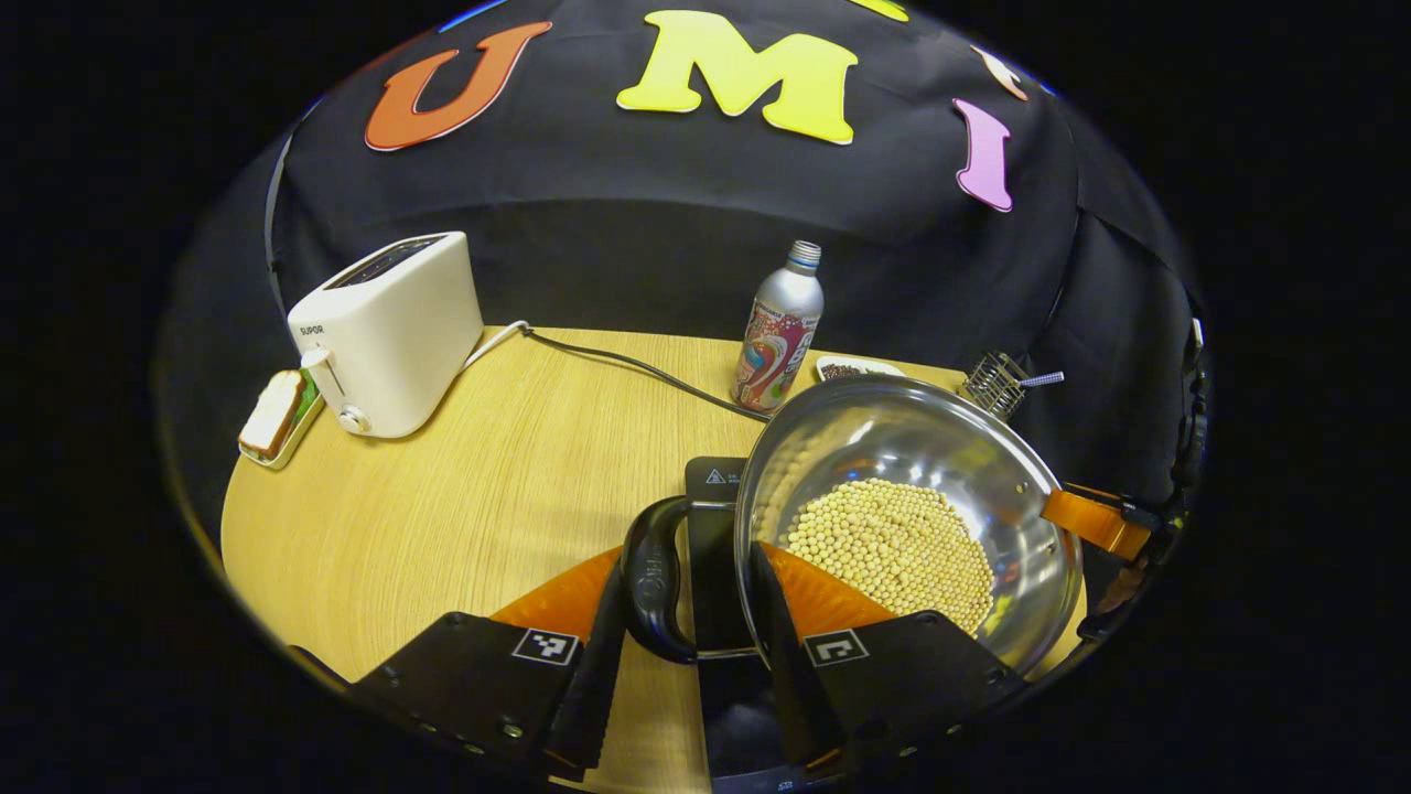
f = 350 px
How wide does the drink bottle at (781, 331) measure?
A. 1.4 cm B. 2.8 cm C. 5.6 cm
C
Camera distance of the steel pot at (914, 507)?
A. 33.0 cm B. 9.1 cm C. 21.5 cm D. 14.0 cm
C
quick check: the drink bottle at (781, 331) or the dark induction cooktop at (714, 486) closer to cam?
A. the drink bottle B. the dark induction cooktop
B
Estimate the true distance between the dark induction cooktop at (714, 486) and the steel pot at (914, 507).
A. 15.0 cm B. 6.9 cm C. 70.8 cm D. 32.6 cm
A
